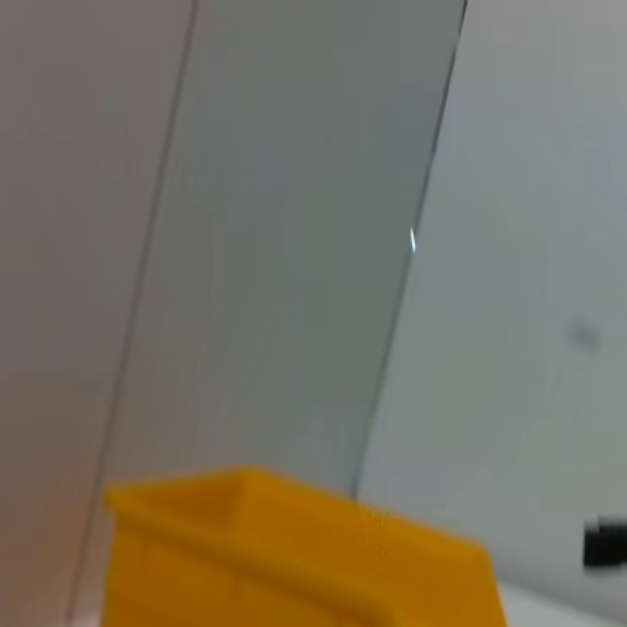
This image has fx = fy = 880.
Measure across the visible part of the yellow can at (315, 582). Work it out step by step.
Actual size ≈ 22.8 cm
Edge pixels: (105, 582), (495, 582)
Size in the image = 495 - 105 = 390 px
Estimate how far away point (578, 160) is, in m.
0.890
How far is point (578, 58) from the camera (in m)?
0.887
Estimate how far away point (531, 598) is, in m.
0.829
